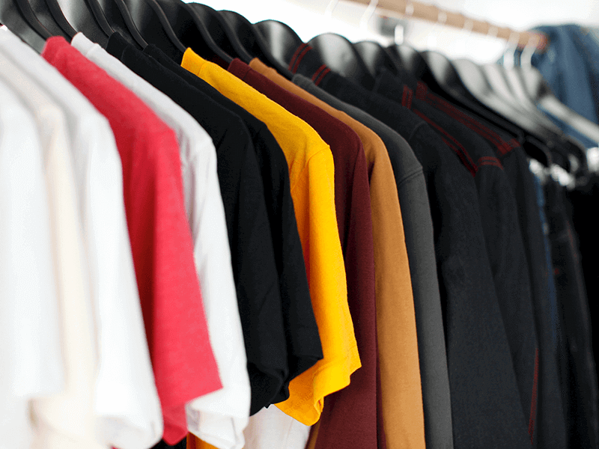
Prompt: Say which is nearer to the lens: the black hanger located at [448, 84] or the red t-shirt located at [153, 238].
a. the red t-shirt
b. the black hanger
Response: a

